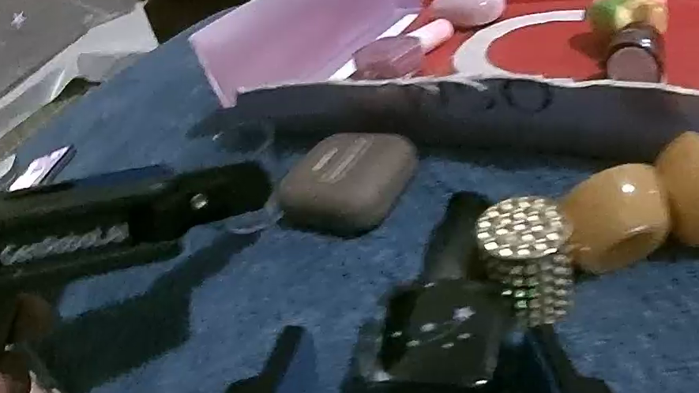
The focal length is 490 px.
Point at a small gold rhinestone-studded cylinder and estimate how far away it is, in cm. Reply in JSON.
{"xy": [522, 233], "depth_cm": 12.6}
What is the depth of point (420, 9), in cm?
40.1
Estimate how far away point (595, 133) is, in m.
0.174
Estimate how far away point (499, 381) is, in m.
0.113
